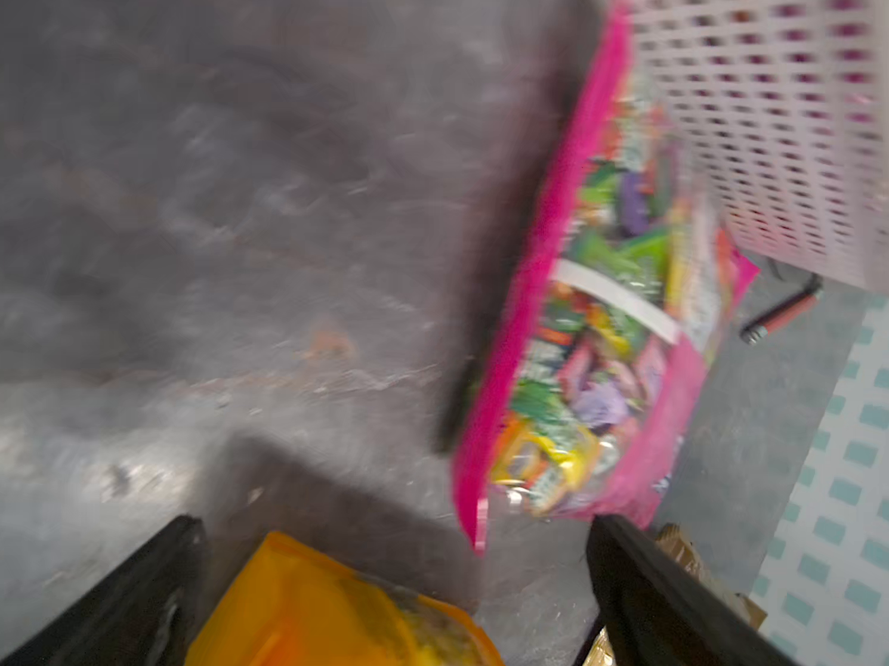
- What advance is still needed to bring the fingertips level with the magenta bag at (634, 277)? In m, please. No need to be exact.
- About 0.11 m
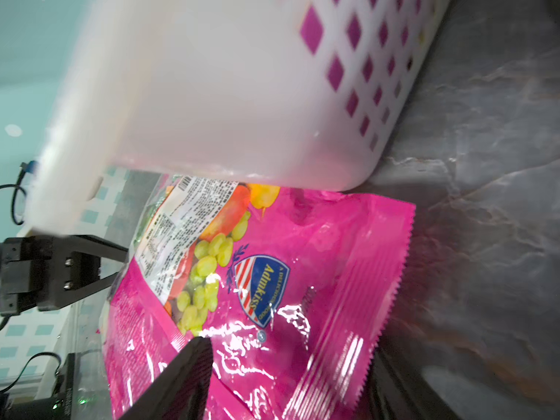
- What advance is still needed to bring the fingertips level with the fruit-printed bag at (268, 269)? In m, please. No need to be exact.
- About 0.03 m
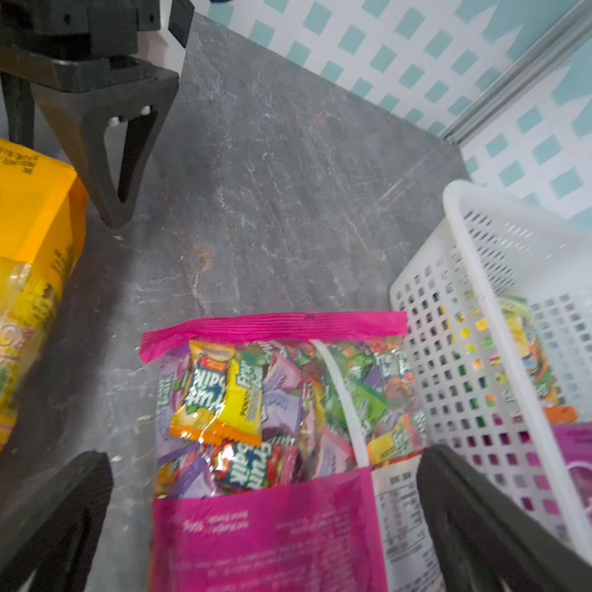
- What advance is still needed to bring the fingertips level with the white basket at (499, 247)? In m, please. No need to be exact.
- About 0.25 m
